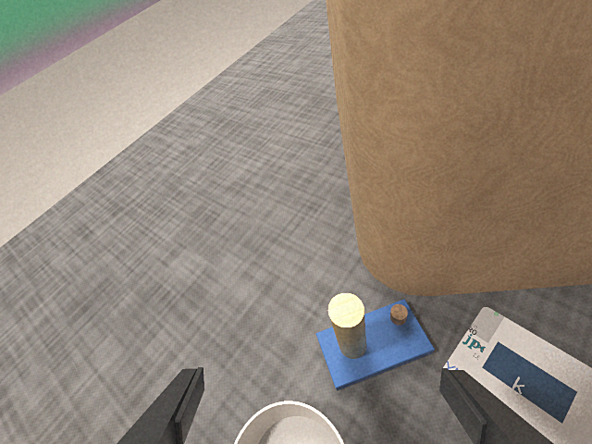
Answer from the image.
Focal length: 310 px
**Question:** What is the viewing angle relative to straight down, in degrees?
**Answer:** ~38 degrees

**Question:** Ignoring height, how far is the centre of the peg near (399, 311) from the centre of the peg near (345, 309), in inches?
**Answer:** ~1.4 in

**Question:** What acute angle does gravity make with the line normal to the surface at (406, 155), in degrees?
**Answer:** ~90 degrees

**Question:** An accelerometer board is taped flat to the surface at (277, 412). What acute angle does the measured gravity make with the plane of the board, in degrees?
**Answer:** ~8 degrees

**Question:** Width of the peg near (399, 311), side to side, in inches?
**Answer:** ~0.4 in

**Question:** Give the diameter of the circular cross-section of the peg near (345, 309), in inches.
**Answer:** ~0.7 in

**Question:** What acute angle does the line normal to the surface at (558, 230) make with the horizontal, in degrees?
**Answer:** ~0 degrees

